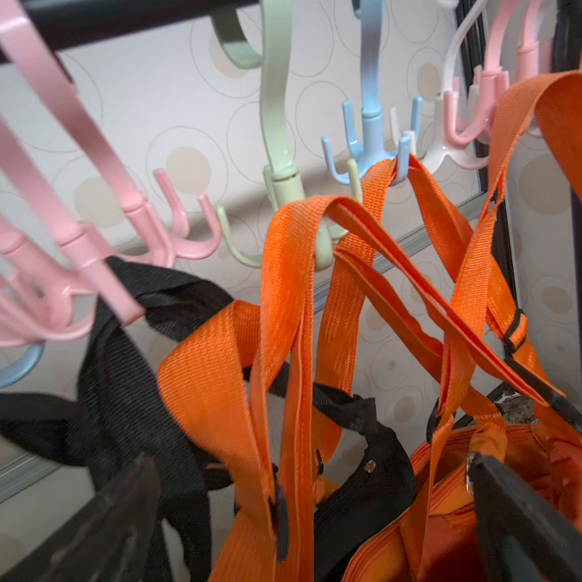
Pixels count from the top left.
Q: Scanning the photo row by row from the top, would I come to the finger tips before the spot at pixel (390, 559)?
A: yes
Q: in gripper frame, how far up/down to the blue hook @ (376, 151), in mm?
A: 71 millimeters up
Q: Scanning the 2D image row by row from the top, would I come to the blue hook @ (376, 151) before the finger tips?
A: yes
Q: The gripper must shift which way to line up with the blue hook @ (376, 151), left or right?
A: right
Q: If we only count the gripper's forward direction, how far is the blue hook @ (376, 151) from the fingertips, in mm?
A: 138 millimeters
